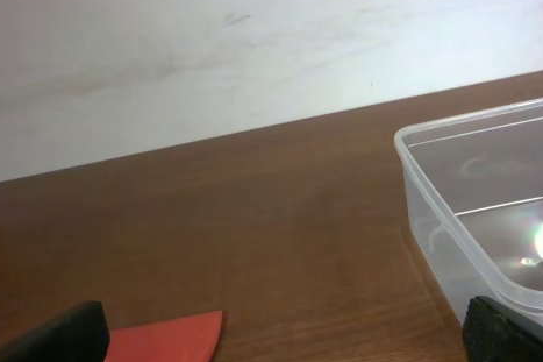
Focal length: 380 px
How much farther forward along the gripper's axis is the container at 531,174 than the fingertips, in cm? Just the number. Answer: 23.7
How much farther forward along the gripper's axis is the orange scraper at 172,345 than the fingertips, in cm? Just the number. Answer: 13.2
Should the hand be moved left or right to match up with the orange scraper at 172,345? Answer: left
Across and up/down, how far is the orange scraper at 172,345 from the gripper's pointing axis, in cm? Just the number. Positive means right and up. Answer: -8.8, -16.2
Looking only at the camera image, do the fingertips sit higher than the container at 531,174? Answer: no
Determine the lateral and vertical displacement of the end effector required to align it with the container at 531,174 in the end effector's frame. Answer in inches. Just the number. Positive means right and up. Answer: 8.6, -2.6
